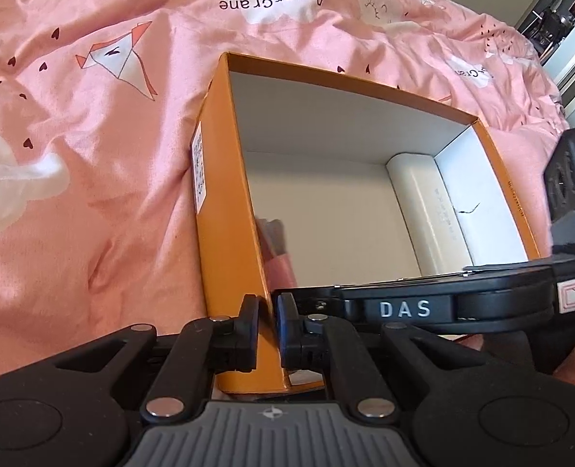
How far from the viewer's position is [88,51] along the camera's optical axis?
1.018 feet

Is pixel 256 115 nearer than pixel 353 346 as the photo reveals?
No

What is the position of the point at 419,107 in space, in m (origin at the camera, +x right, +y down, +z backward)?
(0.131, -0.122, -0.321)

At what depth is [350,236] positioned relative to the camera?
34.3 centimetres

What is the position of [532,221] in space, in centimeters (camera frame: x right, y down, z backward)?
(32.6, -1.0, -39.6)

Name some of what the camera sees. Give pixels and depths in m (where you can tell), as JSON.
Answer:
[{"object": "wrinkled pink duvet", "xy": [54, 183], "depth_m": 0.206}, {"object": "white rounded case", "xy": [420, 203], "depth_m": 0.373}, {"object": "open orange box", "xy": [222, 194], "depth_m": 0.220}, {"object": "notebook", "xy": [280, 266]}]

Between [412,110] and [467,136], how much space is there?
0.09 m

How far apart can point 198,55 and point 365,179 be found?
22.9 cm

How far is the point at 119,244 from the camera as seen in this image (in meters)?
0.25

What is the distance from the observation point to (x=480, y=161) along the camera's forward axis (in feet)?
1.16

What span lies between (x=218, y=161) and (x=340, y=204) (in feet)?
0.53

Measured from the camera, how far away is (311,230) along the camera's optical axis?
0.33 metres

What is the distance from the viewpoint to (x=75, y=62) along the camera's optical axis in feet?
0.98

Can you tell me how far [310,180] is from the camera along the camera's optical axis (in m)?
0.35

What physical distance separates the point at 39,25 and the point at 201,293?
1.208ft

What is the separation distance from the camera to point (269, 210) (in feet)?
1.04

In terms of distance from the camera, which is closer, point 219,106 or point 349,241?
point 219,106

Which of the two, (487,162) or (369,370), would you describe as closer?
(369,370)
